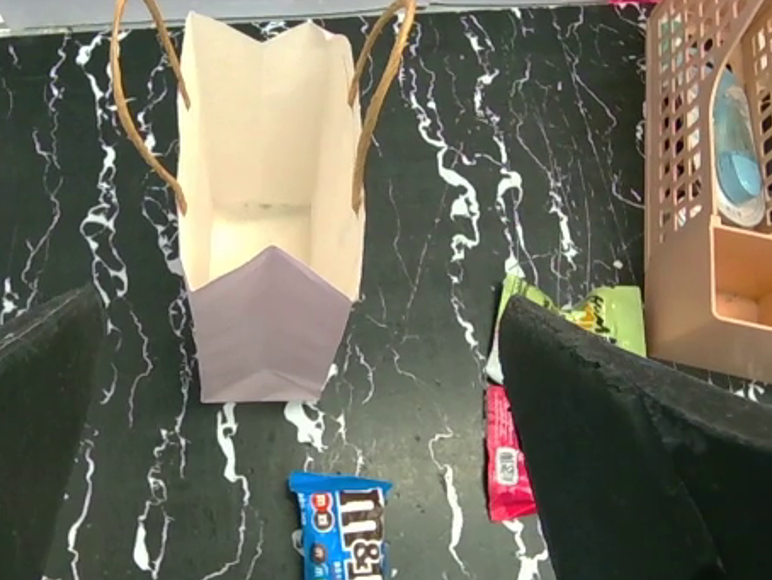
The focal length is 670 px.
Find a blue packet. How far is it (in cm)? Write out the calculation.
Pixel: (342, 509)
Edge pixels: (304, 550), (385, 549)
Size in the image = sqrt((385 - 304)**2 + (550 - 549)**2) = 81 px
True size ~ 4.7 cm
Distance = focal length * true size / size in the image = 670 * 4.7 / 81 = 38.9 cm
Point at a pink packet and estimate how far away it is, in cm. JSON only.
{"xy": [509, 480], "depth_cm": 42.2}
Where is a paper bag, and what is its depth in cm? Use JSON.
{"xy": [274, 140], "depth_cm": 40.7}
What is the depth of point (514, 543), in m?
0.416
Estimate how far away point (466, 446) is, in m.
0.441
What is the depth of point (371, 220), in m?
0.512
